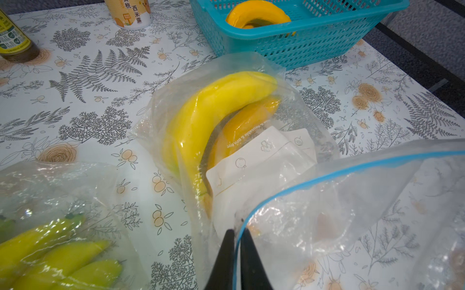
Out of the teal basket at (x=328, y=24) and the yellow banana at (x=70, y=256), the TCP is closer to the yellow banana.
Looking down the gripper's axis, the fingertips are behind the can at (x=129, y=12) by 30.3 cm.
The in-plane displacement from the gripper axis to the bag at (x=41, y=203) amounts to 20.2 cm to the left and 4.1 cm down.
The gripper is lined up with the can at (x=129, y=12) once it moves 19.1 cm to the left and 15.4 cm up.
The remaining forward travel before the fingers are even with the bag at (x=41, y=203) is 6.3 cm.
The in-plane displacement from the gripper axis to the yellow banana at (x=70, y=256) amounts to 13.8 cm to the left and 5.2 cm down.
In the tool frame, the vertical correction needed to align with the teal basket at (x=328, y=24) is 12.2 cm up.
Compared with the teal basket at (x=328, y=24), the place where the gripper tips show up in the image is lower.
